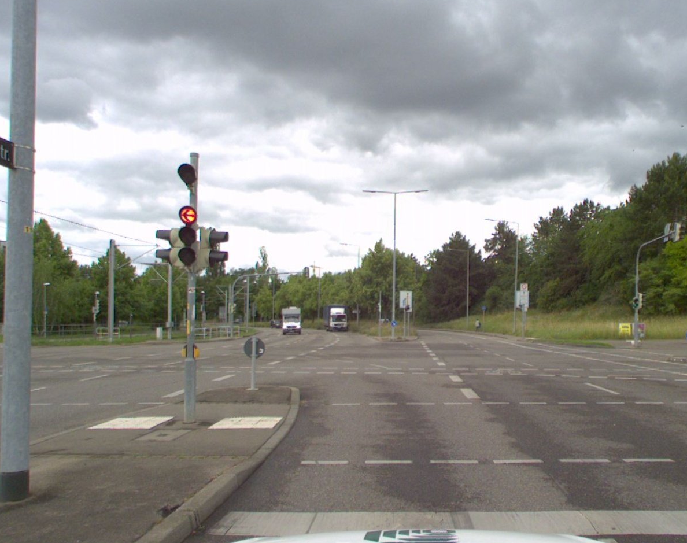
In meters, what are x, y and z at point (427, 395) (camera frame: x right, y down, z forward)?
(1.69, 2.43, 10.78)

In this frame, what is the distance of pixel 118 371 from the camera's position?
18146 mm

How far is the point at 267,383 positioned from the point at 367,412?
485cm

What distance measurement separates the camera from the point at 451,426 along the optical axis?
7661mm

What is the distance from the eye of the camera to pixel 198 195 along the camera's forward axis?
28.2 ft

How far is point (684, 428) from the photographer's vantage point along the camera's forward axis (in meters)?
7.09

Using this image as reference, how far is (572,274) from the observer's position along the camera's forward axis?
228 feet

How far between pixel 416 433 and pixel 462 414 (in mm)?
1516

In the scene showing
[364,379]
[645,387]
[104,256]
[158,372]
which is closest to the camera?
[645,387]

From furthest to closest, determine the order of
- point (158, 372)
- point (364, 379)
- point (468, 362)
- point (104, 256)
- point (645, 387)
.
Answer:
point (104, 256)
point (468, 362)
point (158, 372)
point (364, 379)
point (645, 387)

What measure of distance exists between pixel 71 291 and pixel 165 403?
54.9 meters

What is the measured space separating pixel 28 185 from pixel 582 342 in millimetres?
33706

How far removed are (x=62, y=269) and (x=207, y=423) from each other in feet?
212

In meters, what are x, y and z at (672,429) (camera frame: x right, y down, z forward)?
(4.45, 2.11, 6.98)

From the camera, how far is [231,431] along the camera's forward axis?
7634 millimetres

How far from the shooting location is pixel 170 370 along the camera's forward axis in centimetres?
1786

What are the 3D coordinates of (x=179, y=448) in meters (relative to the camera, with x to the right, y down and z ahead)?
(-1.89, 2.06, 6.68)

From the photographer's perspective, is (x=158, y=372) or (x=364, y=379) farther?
(x=158, y=372)

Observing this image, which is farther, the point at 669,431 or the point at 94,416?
the point at 94,416

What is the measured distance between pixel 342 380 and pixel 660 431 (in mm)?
8161

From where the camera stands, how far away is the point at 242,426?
25.8 feet

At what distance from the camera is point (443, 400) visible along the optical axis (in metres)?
10.1
